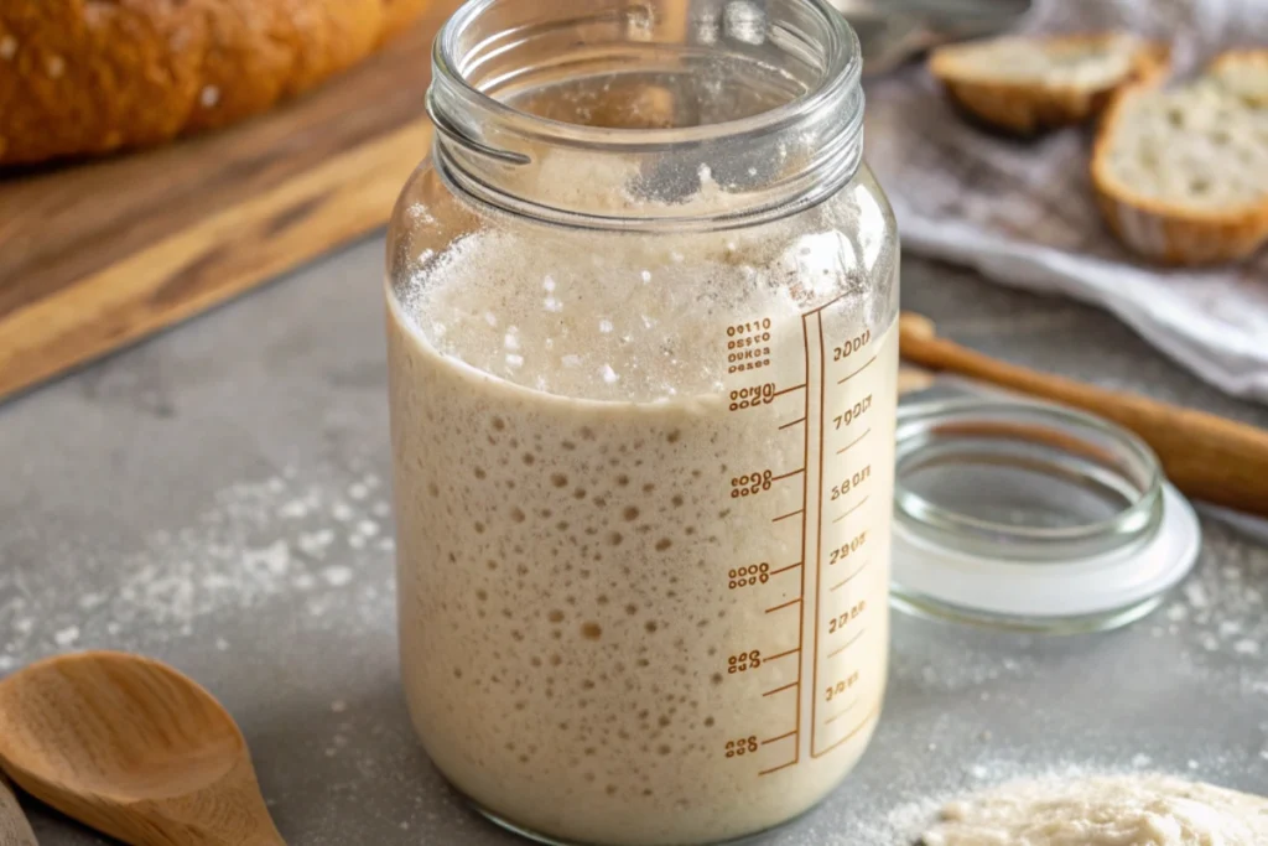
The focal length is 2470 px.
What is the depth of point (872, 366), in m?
0.527
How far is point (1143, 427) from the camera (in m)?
0.677
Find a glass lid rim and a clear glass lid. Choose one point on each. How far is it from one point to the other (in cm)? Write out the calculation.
Glass lid rim: pixel (1013, 532), depth: about 61.9 cm
Clear glass lid: pixel (1033, 518), depth: about 67.3 cm
Offset in the image plane: about 1.4 cm
Depth offset = 67.3 - 61.9 = 5.4 cm
Total distance = sqrt(offset in the image plane^2 + depth offset^2) = sqrt(1.4^2 + 5.4^2) = 5.6 cm
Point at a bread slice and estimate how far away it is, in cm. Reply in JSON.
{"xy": [1044, 76], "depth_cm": 83.9}
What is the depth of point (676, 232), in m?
0.501
